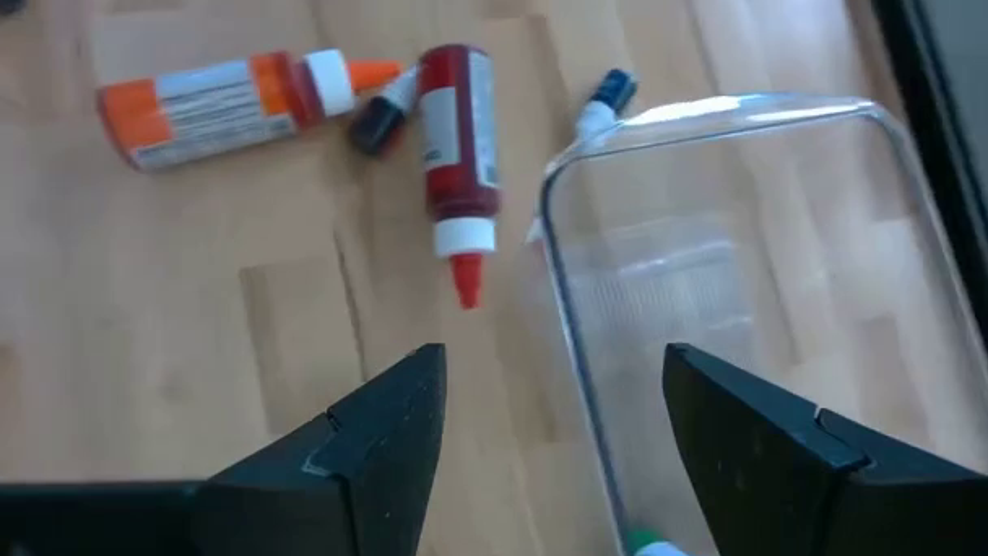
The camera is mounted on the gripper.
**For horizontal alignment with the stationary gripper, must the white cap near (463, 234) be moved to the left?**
nope

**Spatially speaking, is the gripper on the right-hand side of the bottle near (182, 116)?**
yep

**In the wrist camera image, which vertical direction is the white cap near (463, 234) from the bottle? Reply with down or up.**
down

